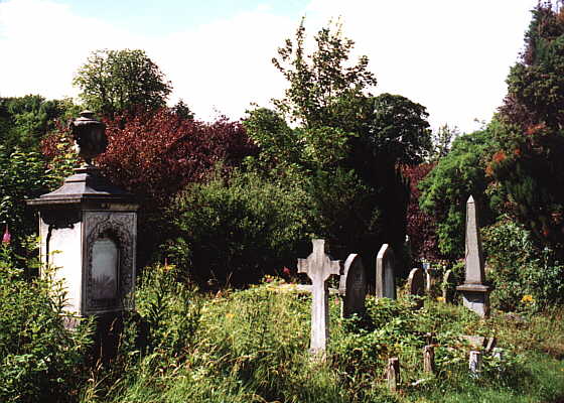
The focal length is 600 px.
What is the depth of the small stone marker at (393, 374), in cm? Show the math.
Edges: (393, 357), (393, 391)
True size parallel to the image plane ≈ 35.2 cm
Size in pixels = 391 − 357 = 34 px
Distance from the camera = focal length × true size ÷ size in pixels = 600 × 35.2 ÷ 34 = 621.2 cm
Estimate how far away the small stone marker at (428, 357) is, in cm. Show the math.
Edges: (428, 345), (429, 373)
True size parallel to the image plane ≈ 31.2 cm
Size in pixels = √((429 − 428)² + (373 − 345)²) = 28 px
Distance from the camera = focal length × true size ÷ size in pixels = 600 × 31.2 ÷ 28 = 668.6 cm
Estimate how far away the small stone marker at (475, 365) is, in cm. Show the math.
Edges: (475, 350), (474, 376)
True size parallel to the image plane ≈ 30.3 cm
Size in pixels = √((475 − 474)² + (376 − 350)²) = 26 px
Distance from the camera = focal length × true size ÷ size in pixels = 600 × 30.3 ÷ 26 = 699.2 cm
